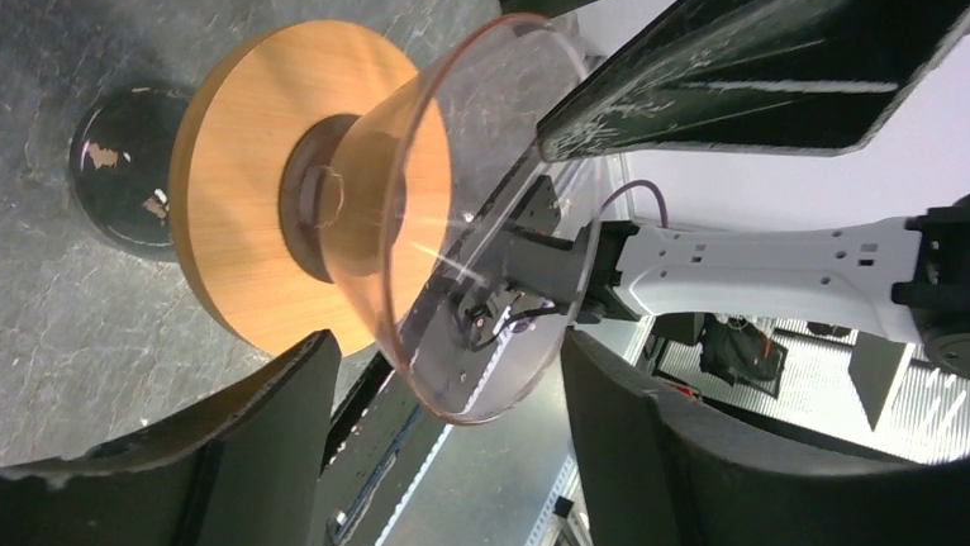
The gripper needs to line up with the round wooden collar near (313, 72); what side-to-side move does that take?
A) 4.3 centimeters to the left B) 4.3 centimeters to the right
A

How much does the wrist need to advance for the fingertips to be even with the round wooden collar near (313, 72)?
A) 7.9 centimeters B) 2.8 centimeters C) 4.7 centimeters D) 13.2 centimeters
A

